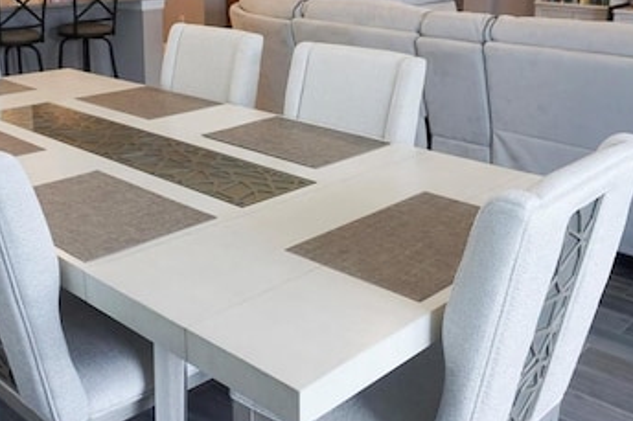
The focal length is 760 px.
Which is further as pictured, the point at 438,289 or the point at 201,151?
the point at 201,151

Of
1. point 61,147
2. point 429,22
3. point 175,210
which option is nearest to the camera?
point 175,210

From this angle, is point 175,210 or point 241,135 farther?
point 241,135

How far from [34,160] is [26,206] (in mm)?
694

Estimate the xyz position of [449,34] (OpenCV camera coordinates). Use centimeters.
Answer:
(58, -77, 327)

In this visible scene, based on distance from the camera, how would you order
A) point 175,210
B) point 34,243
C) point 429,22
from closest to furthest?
point 34,243, point 175,210, point 429,22

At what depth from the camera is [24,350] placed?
140 centimetres

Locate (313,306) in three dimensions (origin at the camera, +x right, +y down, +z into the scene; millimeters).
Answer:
(-5, 151, 1235)

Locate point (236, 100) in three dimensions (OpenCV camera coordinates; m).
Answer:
(-0.29, -0.39, 2.69)

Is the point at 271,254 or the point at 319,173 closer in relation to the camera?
the point at 271,254

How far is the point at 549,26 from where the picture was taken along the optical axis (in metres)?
2.97

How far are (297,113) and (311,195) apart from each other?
0.77 m

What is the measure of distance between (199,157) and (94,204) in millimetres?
412

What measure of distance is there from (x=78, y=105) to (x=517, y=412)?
1.75 meters

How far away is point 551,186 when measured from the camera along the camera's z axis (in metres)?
1.08

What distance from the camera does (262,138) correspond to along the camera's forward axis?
85.0 inches

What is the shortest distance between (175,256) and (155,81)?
4.27 metres

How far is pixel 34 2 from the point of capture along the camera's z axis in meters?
4.78

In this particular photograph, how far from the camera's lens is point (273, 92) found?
169 inches

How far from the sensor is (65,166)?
1892 mm

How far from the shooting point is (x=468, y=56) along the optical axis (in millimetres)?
3201

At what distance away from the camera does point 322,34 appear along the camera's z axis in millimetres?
3796

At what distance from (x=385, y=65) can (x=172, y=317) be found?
1.28m
